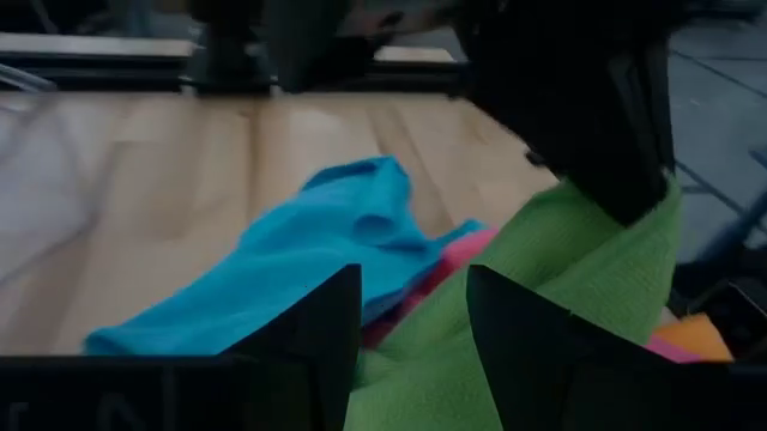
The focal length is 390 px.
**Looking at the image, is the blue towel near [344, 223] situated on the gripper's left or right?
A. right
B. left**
B

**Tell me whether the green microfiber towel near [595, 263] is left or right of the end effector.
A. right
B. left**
A

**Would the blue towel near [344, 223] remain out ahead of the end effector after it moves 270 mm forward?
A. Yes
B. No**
B

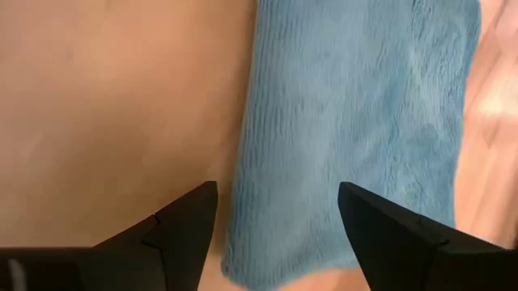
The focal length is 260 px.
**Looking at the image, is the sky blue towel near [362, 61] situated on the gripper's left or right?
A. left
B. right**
B

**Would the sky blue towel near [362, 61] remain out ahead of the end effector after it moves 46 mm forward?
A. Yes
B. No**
A

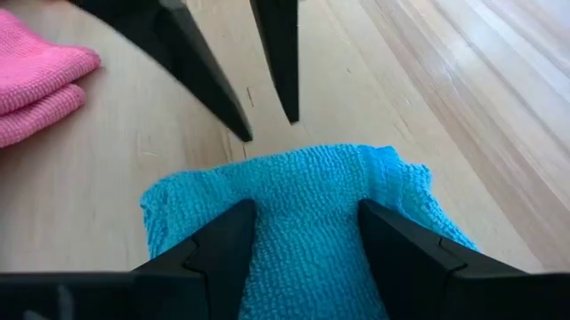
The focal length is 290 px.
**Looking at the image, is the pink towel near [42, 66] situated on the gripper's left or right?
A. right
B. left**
B

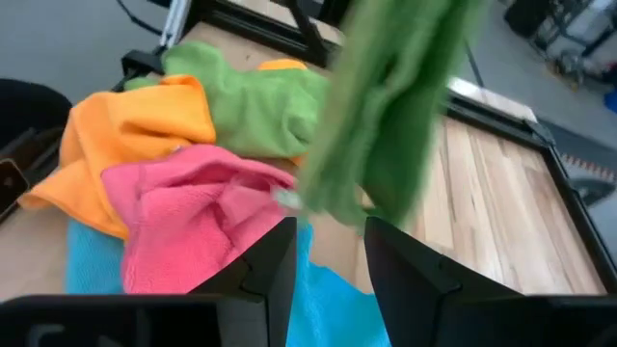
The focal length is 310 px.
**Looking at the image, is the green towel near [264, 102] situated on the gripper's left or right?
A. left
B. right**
A

